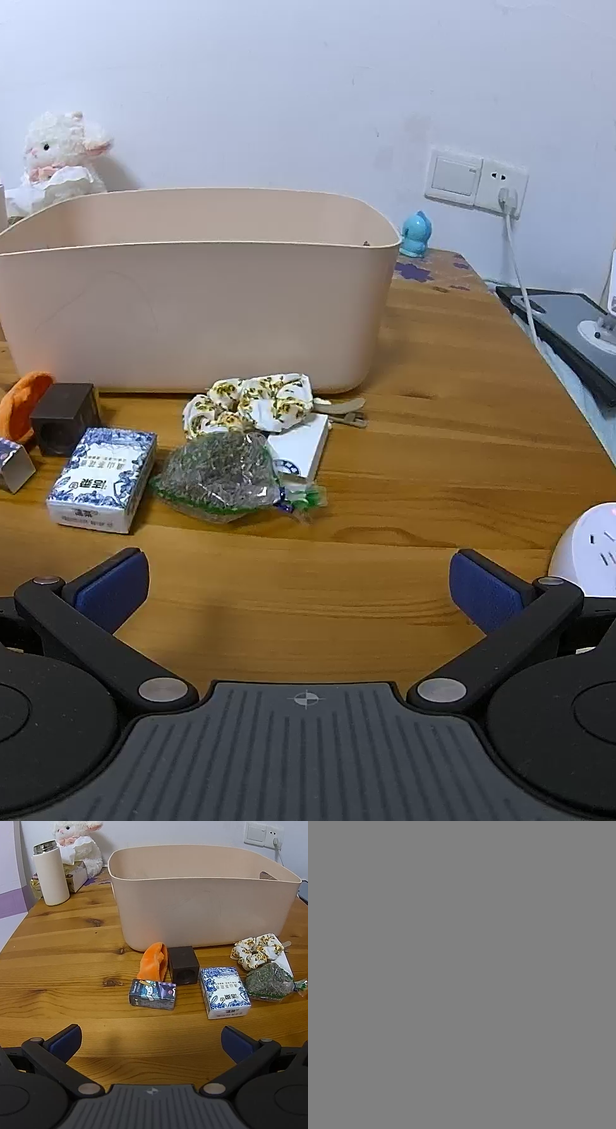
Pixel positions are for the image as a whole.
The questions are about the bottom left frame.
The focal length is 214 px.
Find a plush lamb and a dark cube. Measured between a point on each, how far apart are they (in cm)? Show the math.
Plush lamb: at (79, 843), depth ~ 47.9 cm
Dark cube: at (183, 965), depth ~ 24.4 cm
Offset across the image ~ 42.0 cm
Depth offset = 47.9 - 24.4 = 23.5 cm
Distance = sqrt(offset across the image**2 + depth offset**2) = sqrt(42.0**2 + 23.5**2) = 48.1 cm
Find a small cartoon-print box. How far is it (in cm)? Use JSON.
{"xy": [152, 994], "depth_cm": 22.5}
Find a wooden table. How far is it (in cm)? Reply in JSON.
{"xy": [66, 966], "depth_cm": 29.6}
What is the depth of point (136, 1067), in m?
0.19
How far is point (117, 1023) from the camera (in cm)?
22.8
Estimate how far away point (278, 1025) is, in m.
0.21
